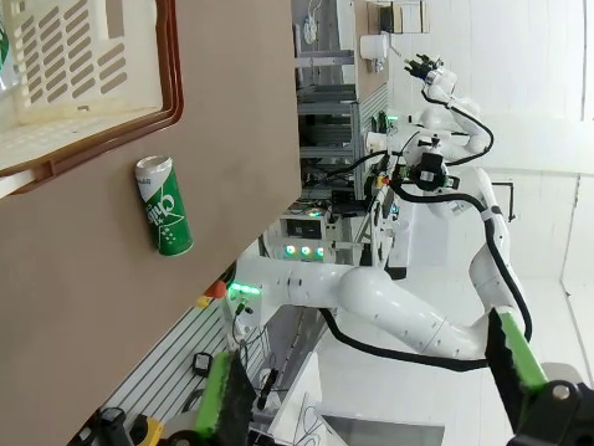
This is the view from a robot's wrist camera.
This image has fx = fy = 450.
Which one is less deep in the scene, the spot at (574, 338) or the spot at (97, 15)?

The spot at (97, 15).

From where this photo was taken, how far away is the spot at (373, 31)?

267.6 centimeters.

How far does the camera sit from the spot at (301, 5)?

351.5 centimeters.

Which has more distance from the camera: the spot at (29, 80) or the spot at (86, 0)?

The spot at (29, 80).

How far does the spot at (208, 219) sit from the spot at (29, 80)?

43.1 centimeters.

